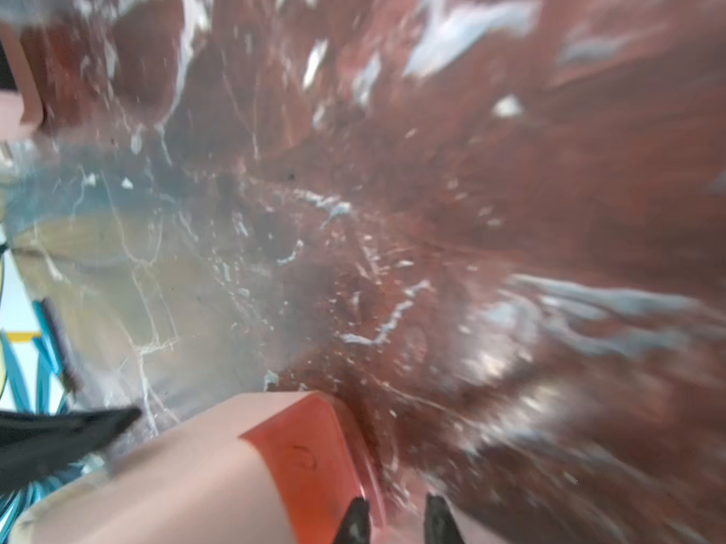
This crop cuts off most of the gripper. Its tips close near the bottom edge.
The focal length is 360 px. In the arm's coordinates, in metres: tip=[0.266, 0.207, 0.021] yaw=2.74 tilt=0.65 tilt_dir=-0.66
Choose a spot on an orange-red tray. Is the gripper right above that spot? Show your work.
Orange-red tray: at (311, 466)
Going straight down, the gripper lands at: (425, 483)
Gap right in the picture ≈ -0.024 m
Gap up in the picture ≈ 0.007 m
Picture right, in the arm's axes = (cos(yaw), sin(yaw)) = (cos(2.74), sin(2.74)) = (-0.920, 0.391)
Picture up, in the arm's axes = (-sin(yaw), cos(yaw)) = (-0.391, -0.920)
Move = gap right × picture right + gap up × picture up = -0.024 × (-0.920, 0.391) + 0.007 × (-0.391, -0.920) = (0.019, -0.016) m
New position = tip + move = (0.266, 0.207) + (0.019, -0.016) = (0.285, 0.191) m
Distance to move = √(0.019² + (-0.016)²) = 0.025 m
Lined up (within 0.02 m)? 0.025 ≥ 0.02, so no
